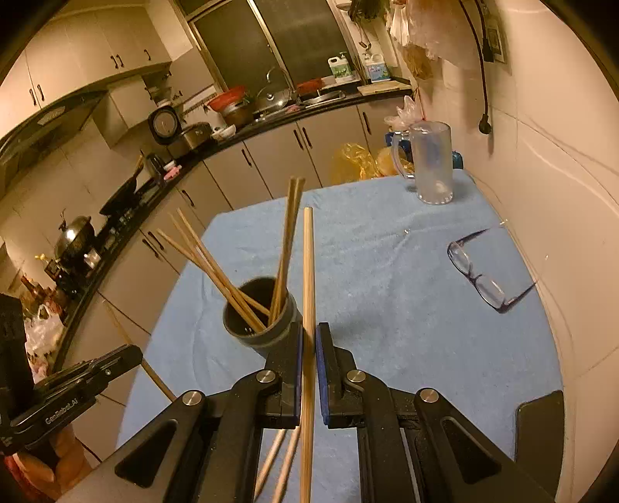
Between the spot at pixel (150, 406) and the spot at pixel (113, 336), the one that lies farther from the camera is the spot at pixel (113, 336).
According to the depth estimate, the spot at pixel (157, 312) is 101 cm from the camera.
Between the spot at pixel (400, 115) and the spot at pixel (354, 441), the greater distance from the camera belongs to the spot at pixel (400, 115).
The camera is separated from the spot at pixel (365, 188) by 51 cm.
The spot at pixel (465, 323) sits 24 cm from the camera.
